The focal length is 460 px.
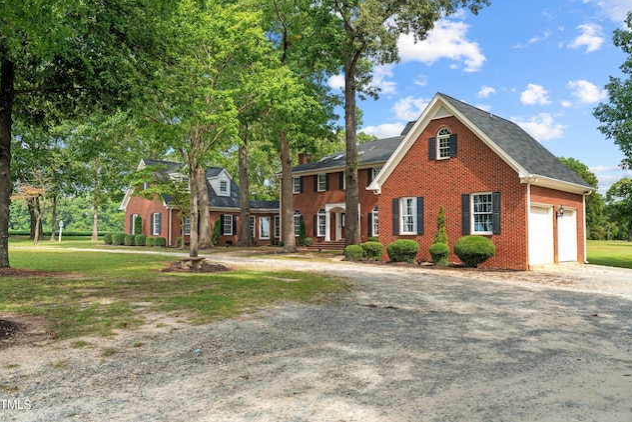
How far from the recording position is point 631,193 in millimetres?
22604

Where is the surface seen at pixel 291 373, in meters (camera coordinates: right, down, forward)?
(-0.28, 1.79, 5.07)

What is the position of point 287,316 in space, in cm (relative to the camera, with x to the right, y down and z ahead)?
(-52, 191, 831)

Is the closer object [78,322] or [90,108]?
[78,322]

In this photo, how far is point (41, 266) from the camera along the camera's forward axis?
56.5ft

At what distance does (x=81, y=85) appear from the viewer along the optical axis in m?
12.8

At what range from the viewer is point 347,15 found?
74.3ft

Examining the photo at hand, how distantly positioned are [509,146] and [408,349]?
15.2 m

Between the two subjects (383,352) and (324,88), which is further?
(324,88)

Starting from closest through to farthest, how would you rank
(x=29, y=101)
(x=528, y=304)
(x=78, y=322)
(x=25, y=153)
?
(x=78, y=322) < (x=528, y=304) < (x=29, y=101) < (x=25, y=153)

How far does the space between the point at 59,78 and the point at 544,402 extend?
44.1 feet

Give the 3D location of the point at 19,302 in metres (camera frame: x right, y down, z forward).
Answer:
(-5.92, 1.82, 9.17)

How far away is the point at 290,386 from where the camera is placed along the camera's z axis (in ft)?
15.2

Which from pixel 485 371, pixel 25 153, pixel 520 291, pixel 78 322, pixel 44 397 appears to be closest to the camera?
pixel 44 397

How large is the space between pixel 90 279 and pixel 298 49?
17.0 m

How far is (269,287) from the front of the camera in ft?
39.4

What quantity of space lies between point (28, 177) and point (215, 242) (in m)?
18.4

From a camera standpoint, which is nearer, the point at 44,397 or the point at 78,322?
the point at 44,397

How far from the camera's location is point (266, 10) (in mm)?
26497

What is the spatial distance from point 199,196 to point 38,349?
27.7 m

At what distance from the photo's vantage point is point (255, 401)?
4.23 meters

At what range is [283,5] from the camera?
26025 mm

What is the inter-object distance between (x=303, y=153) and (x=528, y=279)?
72.4 ft
